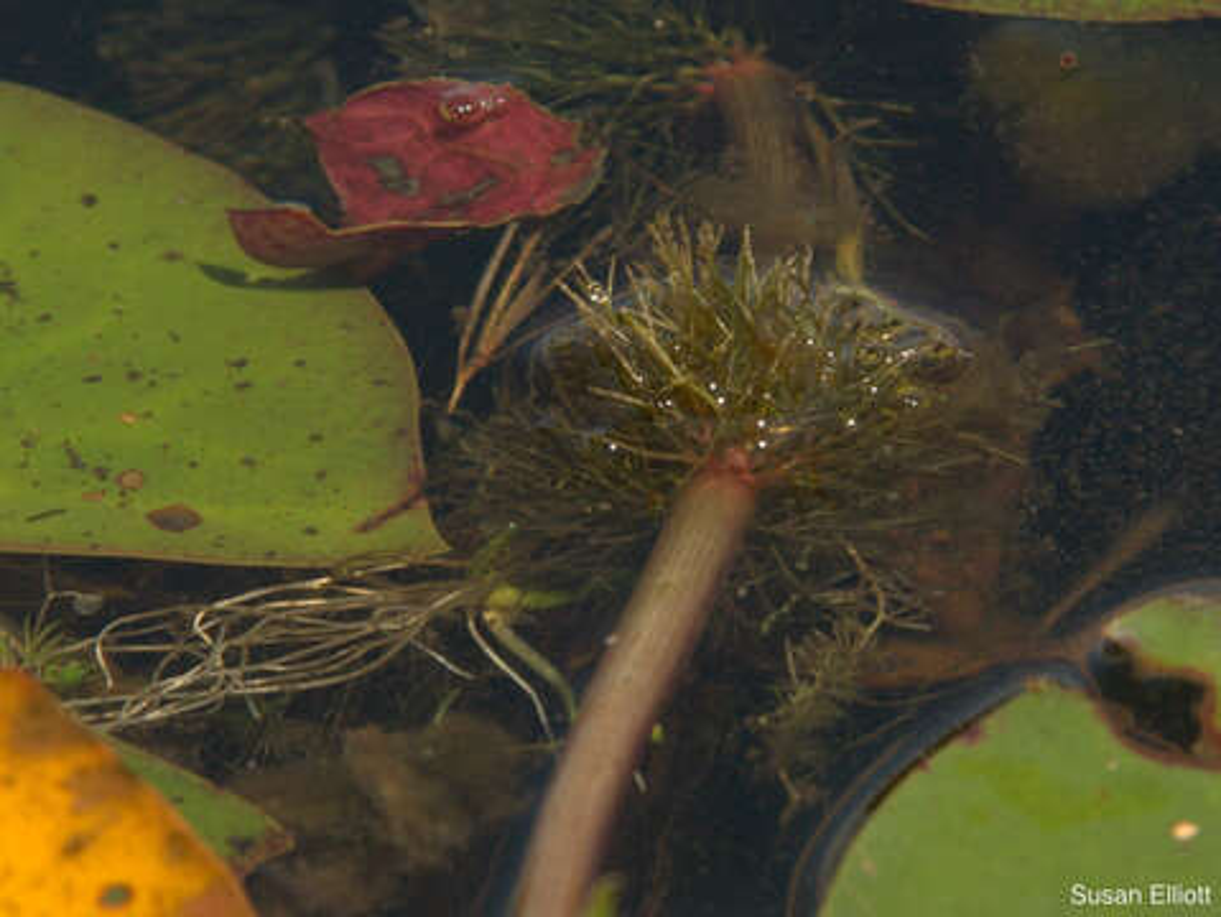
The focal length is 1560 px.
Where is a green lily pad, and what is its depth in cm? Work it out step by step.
Pixel: (212, 811)
Opposite edges: (108, 739), (279, 854)
Size in the image = √((279 - 108)² + (854 - 739)²) = 206 px
True size ≈ 2.6 cm
Depth = focal length × true size / size in the image = 1560 × 2.6 / 206 = 19.7 cm
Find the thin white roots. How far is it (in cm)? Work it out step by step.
Pixel: (266, 640)
Opposite edges: (72, 701), (480, 594)
Size in the image = √((480 - 72)² + (701 - 594)²) = 422 px
True size ≈ 6.4 cm
Depth = focal length × true size / size in the image = 1560 × 6.4 / 422 = 23.7 cm
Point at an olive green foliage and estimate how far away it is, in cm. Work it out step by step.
Pixel: (704, 406)
Opposite edges: (475, 426), (975, 462)
Size in the image = √((975 - 475)² + (462 - 426)²) = 501 px
True size ≈ 7.5 cm
Depth = focal length × true size / size in the image = 1560 × 7.5 / 501 = 23.4 cm
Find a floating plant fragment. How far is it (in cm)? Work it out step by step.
Pixel: (424, 174)
Opposite edges: (233, 227), (579, 128)
Size in the image = √((579 - 233)² + (227 - 128)²) = 360 px
True size ≈ 5.9 cm
Depth = focal length × true size / size in the image = 1560 × 5.9 / 360 = 25.6 cm
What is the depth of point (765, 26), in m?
0.299
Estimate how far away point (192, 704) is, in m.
0.228
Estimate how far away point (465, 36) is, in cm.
30.7
